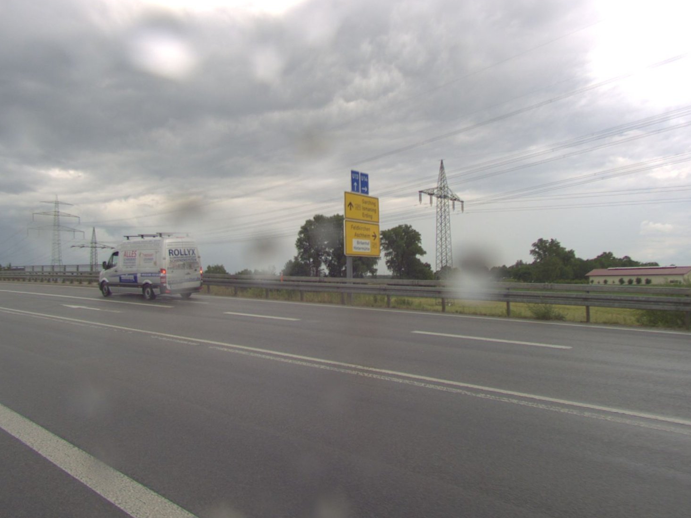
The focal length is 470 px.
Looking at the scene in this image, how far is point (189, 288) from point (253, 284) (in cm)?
354

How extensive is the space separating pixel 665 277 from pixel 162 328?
3901 centimetres

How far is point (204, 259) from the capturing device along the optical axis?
17.5 meters

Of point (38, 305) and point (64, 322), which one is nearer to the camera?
point (64, 322)

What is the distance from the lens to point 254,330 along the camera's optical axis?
10596 millimetres

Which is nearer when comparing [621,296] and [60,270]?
[621,296]

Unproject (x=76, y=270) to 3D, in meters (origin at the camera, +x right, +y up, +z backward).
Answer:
(-19.47, -0.80, -32.61)

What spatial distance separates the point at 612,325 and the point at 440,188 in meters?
70.1

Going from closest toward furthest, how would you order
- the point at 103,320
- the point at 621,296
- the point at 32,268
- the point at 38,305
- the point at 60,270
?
1. the point at 621,296
2. the point at 103,320
3. the point at 38,305
4. the point at 60,270
5. the point at 32,268

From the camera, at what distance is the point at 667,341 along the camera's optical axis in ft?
30.3

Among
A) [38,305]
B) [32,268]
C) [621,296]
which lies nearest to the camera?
[621,296]

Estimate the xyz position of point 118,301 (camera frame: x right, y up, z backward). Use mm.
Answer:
(-9620, -1747, -19225)

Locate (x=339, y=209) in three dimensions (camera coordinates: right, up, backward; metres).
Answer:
(-0.25, 1.89, -18.75)

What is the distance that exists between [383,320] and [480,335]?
3.15 meters

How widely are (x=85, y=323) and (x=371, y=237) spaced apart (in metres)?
11.5

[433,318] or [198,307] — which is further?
[198,307]

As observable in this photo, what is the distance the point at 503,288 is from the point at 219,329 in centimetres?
809

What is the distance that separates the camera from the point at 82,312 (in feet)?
49.2

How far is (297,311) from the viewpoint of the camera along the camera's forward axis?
14.7 meters

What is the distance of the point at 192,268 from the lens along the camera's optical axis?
56.0 ft

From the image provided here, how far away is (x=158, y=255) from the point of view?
17.9 metres

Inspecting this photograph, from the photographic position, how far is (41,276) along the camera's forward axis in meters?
36.7

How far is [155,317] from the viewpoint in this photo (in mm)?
13421
